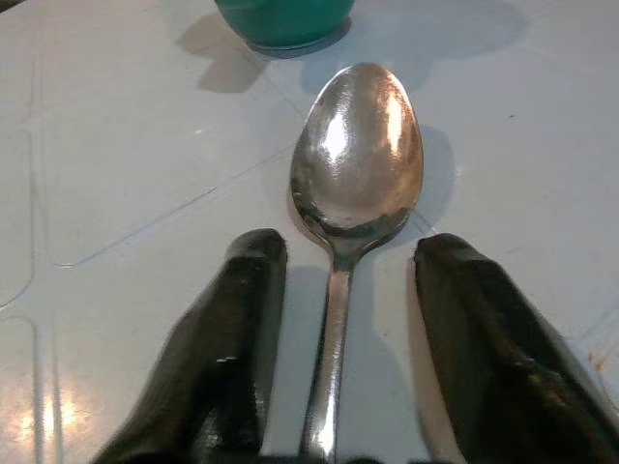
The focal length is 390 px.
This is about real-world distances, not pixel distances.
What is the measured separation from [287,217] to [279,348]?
45mm

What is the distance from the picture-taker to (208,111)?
0.579ft

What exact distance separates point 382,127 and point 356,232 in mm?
35

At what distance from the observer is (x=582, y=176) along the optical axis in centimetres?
12.3

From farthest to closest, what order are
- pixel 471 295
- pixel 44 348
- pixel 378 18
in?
pixel 378 18 > pixel 44 348 > pixel 471 295

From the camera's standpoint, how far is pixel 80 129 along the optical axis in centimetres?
18.1

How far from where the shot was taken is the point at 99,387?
0.325 ft

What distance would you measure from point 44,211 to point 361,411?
135 millimetres

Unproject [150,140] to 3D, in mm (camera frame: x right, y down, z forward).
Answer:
(-68, -37, 167)

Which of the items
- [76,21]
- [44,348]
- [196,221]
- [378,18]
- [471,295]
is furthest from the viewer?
[76,21]

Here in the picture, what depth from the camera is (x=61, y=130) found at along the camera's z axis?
18.2 cm

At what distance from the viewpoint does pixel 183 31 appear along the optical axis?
0.236 m

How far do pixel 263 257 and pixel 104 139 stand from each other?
122mm

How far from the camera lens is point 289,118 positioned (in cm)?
16.6

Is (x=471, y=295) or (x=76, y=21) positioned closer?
(x=471, y=295)

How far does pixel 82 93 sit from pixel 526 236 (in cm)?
21.4

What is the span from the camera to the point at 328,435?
0.257 feet

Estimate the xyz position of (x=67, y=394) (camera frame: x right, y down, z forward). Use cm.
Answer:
(-6.1, 4.3, 9.9)

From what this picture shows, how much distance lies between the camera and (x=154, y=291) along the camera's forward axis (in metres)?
0.116

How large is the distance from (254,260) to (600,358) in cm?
8.0

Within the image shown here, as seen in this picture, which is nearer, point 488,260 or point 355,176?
point 488,260

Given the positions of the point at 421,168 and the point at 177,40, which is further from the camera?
the point at 177,40

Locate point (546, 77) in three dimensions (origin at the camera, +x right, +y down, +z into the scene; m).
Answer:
(0.097, -0.061, 0.159)
